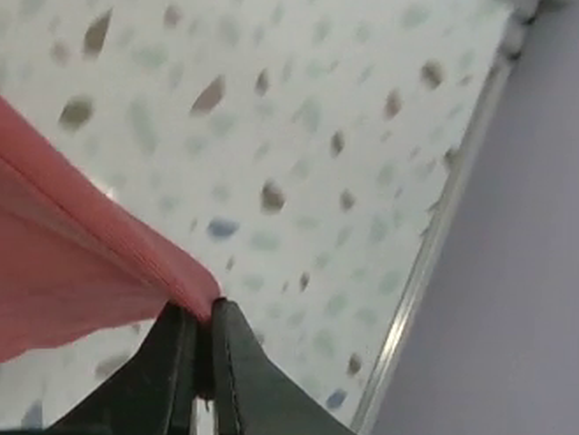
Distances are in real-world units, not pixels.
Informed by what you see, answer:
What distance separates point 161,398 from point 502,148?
0.492 meters

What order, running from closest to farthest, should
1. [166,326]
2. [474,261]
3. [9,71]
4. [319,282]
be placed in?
[166,326], [9,71], [319,282], [474,261]

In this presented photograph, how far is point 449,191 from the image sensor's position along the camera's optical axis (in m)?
0.525

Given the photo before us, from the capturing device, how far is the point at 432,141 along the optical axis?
496mm

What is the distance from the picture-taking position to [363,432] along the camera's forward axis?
1.636 ft

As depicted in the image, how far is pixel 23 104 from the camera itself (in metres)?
0.356

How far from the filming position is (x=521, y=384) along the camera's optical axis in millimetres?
457

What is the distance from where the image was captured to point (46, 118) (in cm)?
36.2

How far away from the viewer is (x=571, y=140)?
50.8cm

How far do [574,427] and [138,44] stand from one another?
33.5 cm

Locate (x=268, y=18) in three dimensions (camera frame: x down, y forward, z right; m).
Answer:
(-0.121, 0.426, -0.014)

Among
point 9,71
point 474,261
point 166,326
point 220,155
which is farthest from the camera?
point 474,261

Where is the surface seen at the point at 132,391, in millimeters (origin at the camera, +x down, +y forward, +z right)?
(23, 90, -21)

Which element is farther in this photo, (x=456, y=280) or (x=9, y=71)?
(x=456, y=280)

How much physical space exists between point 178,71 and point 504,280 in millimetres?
269

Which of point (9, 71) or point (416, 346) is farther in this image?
point (416, 346)

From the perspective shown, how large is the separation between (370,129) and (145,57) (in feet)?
0.527

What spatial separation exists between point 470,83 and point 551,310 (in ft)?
0.546

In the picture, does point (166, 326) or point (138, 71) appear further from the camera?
point (138, 71)

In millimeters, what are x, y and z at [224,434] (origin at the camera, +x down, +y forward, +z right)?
(25, 79, -8)

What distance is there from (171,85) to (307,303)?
16.4 cm

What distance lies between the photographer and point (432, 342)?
0.521m

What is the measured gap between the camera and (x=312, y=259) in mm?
454
